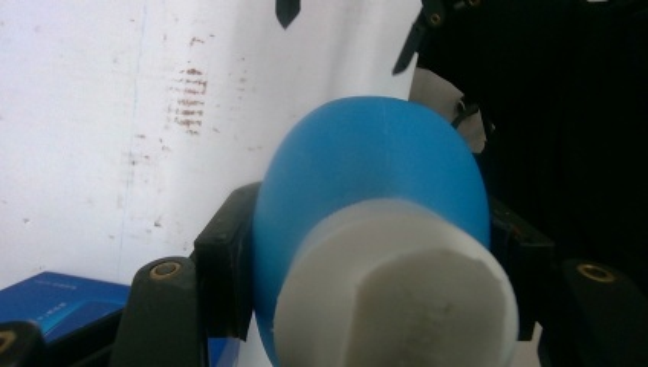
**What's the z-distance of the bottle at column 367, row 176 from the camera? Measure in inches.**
2.8 inches

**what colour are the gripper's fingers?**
the gripper's fingers are black.

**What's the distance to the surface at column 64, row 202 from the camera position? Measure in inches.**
15.1 inches

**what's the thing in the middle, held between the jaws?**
it's a bottle with its cap facing the camera.

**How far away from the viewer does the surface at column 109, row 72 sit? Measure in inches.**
14.3 inches

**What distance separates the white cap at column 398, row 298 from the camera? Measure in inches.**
2.0 inches

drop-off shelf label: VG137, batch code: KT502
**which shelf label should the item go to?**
it should go to shelf label VG137.

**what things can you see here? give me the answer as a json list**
["bottle with a cap", "gripper fingers", "blue box-like object", "white surface with brownish marks"]

